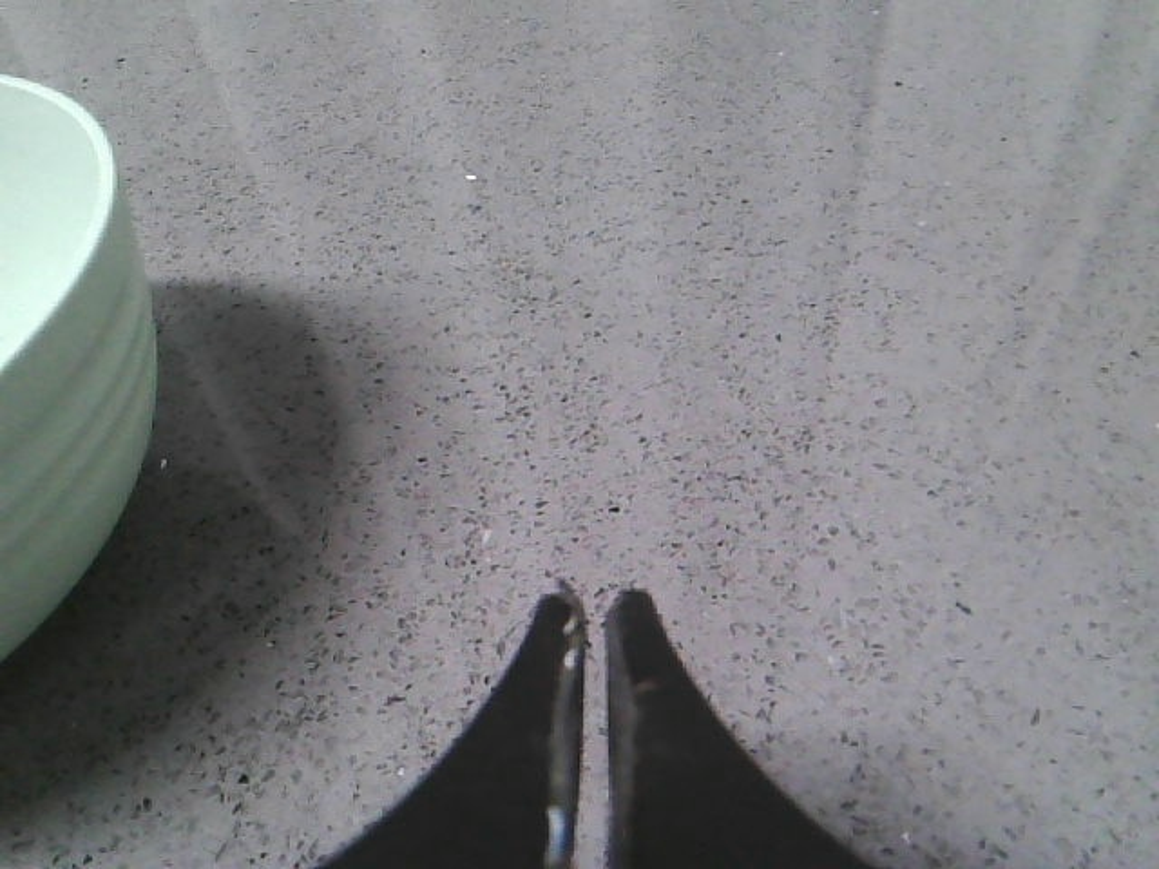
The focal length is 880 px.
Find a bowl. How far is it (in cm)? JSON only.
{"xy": [78, 343], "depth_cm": 17.1}
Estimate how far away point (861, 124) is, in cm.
37.4
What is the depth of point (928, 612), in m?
0.214
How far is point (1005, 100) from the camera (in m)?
0.378
